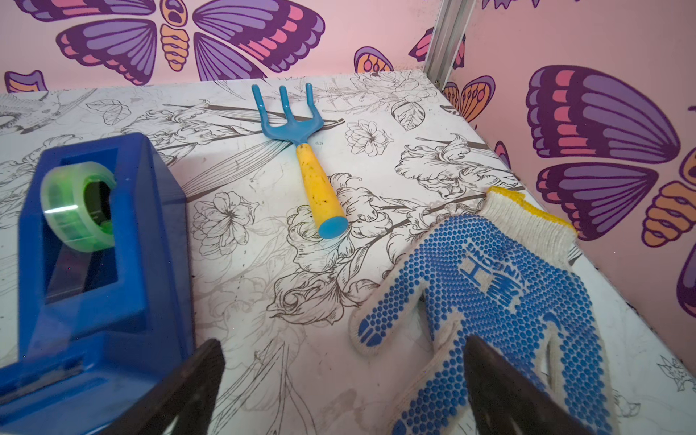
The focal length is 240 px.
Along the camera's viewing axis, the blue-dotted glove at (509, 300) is 17 cm out.
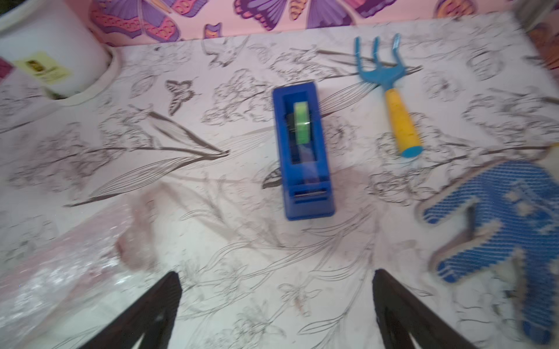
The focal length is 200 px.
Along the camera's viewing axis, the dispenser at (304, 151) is 23 cm out.
